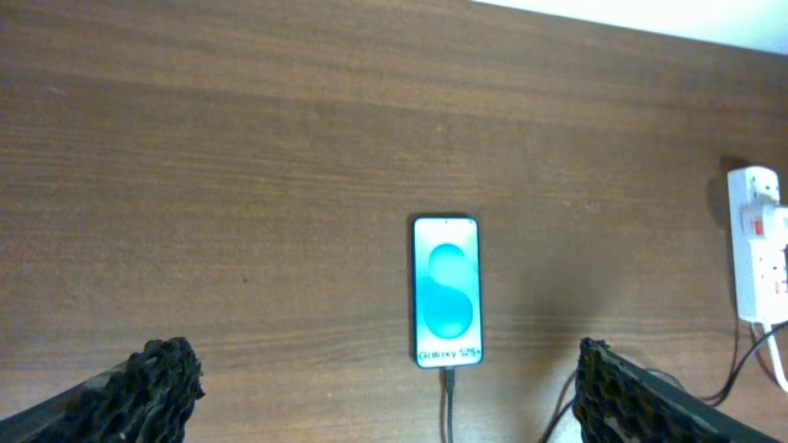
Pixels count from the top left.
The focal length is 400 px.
### Give your best guess for how wide the phone is. (in inches) Leave out the unit.
3.0

### Compute the real length of the phone. (in inches) Leave out the unit.
6.2

